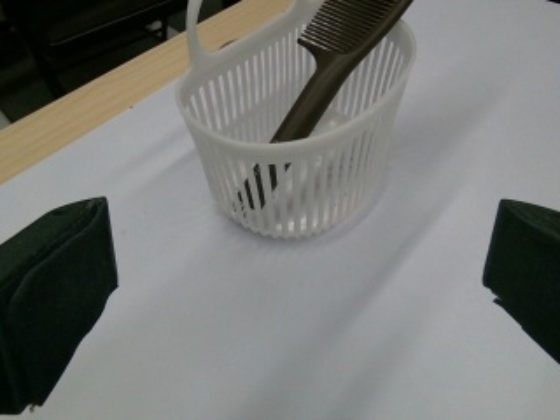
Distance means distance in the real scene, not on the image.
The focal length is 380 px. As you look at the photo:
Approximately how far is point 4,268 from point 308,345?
16.4cm

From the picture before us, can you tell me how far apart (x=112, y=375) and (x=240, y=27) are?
384 millimetres

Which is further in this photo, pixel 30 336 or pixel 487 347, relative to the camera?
pixel 487 347

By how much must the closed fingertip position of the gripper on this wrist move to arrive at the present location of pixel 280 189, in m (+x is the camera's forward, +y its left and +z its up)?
(0.082, 0.008, 0.017)

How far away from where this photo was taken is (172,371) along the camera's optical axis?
7.58 inches

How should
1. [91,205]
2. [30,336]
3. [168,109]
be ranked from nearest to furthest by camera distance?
[30,336]
[91,205]
[168,109]

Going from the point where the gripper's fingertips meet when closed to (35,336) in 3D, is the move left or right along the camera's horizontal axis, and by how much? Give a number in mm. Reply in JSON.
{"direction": "left", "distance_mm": 50}

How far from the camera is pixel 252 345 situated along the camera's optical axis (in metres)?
0.200

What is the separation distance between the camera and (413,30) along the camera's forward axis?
389 mm

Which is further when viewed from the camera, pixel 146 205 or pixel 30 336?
pixel 146 205

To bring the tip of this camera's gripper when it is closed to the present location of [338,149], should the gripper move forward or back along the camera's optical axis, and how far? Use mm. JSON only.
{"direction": "forward", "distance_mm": 64}

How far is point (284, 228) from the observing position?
229 millimetres

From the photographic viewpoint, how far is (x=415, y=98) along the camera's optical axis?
0.325 metres

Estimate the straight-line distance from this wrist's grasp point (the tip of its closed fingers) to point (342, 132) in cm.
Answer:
7.1

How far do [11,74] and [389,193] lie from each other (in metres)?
1.770

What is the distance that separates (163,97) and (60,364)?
30.4cm

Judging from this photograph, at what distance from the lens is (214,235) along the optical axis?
0.244 metres

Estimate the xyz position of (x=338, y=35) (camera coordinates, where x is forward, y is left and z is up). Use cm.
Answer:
(22.6, -3.5, 10.4)

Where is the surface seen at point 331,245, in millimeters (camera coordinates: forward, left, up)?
(237, -32, -22)

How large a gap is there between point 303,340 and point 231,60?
0.537 feet

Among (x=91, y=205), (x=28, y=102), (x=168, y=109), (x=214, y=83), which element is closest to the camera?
(x=91, y=205)

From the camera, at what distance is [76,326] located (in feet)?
0.247

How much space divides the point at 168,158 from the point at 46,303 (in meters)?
0.235

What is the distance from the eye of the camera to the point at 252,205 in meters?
0.219

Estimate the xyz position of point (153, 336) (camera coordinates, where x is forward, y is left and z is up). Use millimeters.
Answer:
(204, 69, -69)

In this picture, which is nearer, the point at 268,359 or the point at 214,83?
the point at 268,359

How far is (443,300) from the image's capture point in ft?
0.703
